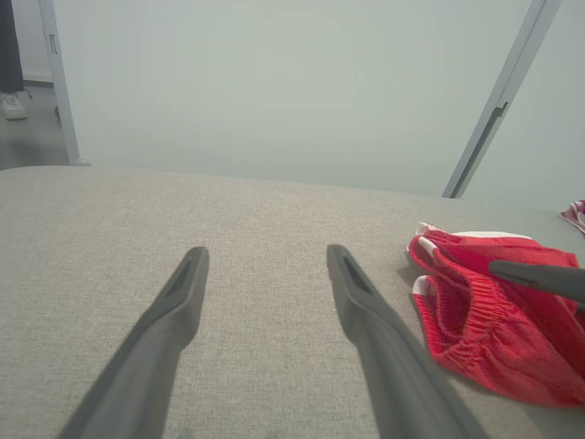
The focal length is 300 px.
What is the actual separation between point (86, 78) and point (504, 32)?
0.904m

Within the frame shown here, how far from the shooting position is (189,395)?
0.166m

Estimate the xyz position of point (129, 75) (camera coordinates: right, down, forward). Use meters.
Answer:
(-0.345, -0.305, 0.616)

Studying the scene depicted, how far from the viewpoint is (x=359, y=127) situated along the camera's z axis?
0.739 meters

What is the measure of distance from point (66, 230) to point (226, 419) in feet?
0.756

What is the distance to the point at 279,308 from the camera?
0.754 feet

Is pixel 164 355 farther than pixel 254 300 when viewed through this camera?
No

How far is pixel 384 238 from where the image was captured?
34.6 cm

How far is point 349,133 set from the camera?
0.742 meters

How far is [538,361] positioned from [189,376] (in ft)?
0.700

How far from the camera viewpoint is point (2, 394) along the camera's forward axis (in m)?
0.144

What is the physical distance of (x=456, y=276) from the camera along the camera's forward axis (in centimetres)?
22.5

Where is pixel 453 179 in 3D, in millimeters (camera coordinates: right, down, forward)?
(440, -109, 850)

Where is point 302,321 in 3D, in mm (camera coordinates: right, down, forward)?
(7, 77, 224)

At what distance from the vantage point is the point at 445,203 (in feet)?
1.611

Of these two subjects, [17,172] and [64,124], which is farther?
[64,124]

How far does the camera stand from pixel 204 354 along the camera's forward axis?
0.616 feet

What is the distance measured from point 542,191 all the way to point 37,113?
2.446m

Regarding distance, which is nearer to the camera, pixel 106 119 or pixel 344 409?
pixel 344 409

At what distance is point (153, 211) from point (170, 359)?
11.16 inches

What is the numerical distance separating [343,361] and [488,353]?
92 millimetres

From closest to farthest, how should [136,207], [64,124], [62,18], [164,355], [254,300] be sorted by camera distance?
[164,355] < [254,300] < [136,207] < [62,18] < [64,124]

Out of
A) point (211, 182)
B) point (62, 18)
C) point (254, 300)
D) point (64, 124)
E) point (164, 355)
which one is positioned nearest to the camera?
point (164, 355)
